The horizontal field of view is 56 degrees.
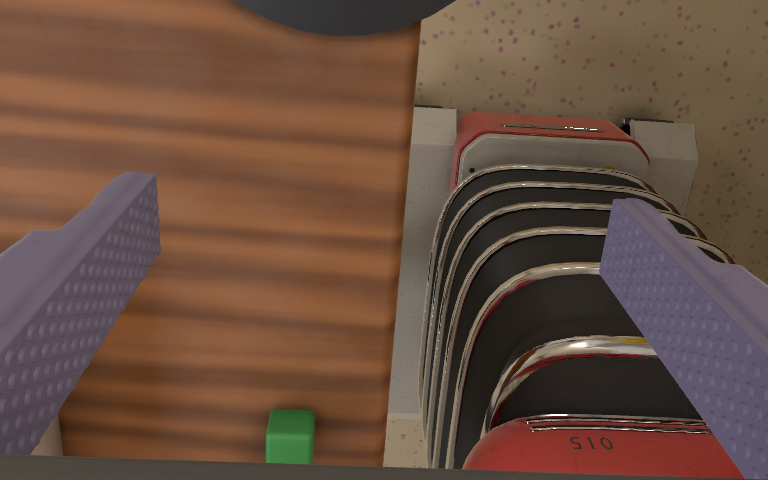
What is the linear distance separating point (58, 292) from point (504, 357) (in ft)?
2.19

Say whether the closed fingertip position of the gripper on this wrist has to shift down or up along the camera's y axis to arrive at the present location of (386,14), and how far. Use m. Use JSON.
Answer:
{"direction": "up", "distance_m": 0.133}

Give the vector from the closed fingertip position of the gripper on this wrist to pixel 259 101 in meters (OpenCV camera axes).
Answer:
(-0.081, -0.086, 0.260)

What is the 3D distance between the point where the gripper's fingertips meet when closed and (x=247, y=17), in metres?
0.29

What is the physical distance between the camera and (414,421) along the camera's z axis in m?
1.55

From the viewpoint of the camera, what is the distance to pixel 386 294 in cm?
52.6

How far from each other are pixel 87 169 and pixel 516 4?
91.7cm

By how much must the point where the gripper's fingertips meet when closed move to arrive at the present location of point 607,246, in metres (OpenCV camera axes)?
(0.064, 0.006, 0.000)

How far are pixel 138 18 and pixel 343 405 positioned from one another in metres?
0.32

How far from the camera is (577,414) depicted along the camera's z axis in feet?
2.24

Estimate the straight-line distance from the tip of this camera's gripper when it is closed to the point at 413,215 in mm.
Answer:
989

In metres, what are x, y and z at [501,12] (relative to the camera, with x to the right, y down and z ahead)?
(0.199, -0.386, 1.221)

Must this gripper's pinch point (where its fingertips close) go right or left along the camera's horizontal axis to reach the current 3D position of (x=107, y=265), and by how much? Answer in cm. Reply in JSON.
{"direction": "left", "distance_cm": 6.3}

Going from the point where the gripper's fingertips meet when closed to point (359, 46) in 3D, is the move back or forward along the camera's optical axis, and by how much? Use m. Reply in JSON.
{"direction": "forward", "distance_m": 0.248}

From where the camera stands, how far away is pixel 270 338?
21.18 inches

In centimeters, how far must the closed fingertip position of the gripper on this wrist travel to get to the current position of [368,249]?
30.4

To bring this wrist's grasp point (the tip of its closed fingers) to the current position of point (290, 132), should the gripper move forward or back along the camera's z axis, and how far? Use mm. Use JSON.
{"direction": "forward", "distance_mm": 269}

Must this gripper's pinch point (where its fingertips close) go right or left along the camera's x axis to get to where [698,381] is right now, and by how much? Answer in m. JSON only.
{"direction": "right", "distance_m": 0.066}

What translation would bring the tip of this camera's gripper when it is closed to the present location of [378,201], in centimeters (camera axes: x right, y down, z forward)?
(-0.4, -2.2, 28.9)

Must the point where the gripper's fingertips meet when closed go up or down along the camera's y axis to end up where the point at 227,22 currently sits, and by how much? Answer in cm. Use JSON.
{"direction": "up", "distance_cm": 13.1}
